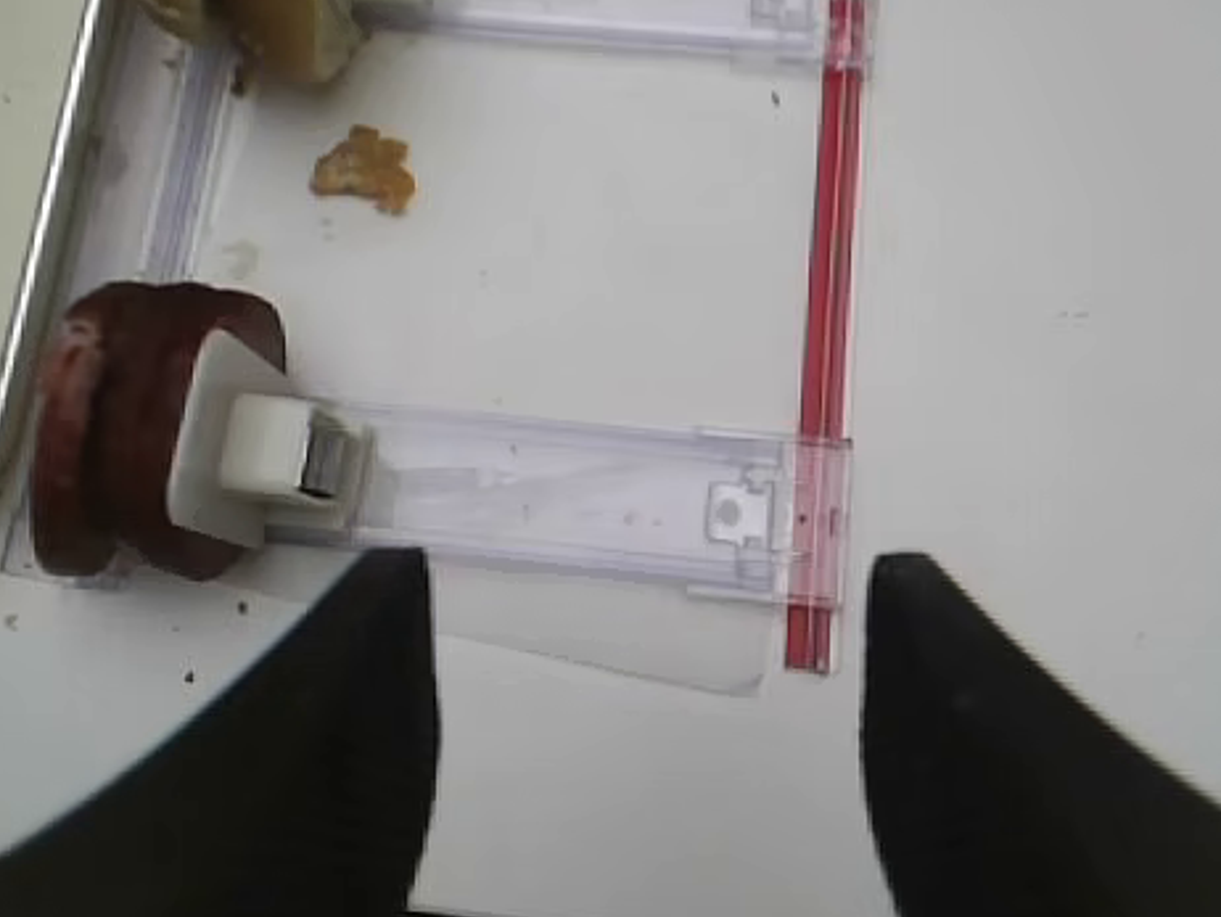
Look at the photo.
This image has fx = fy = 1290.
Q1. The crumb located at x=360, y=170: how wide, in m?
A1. 0.024 m

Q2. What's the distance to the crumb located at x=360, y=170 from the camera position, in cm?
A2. 32.6 cm

